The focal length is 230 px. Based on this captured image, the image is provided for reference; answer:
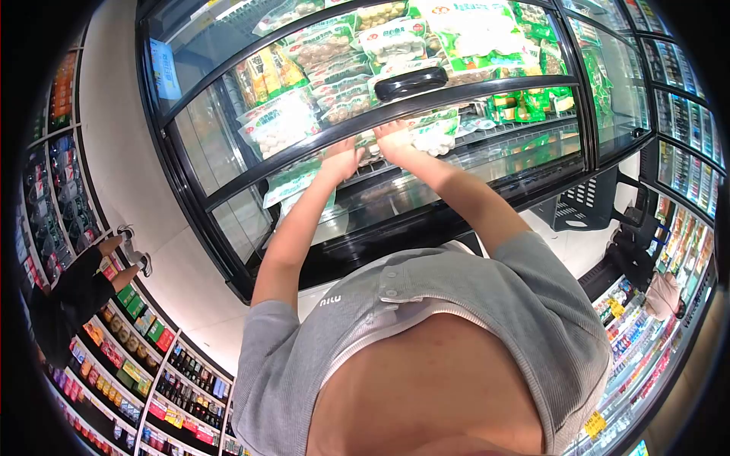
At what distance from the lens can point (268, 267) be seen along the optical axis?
0.319 metres

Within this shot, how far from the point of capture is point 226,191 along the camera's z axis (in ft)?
1.184

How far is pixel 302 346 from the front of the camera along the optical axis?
204 mm

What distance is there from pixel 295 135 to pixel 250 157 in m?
0.153

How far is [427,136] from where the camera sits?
0.571 metres

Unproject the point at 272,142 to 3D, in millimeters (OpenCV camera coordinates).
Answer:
(-279, -261, 555)

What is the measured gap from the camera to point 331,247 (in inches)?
17.55

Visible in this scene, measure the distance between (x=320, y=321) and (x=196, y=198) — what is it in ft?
1.178

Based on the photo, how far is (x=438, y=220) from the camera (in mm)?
413

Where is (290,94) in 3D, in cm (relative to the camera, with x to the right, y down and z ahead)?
(-22.1, -37.5, 49.9)

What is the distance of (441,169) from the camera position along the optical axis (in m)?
0.374

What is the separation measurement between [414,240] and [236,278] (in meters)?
0.373

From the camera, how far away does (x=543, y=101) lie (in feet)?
1.892

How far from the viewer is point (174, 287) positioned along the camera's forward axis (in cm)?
140.8

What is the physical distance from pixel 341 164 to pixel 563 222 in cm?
109.8

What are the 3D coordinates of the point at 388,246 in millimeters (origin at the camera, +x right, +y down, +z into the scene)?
(26, 17, 440)

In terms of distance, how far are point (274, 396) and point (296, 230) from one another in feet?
0.830

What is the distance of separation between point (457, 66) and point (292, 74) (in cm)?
50.5
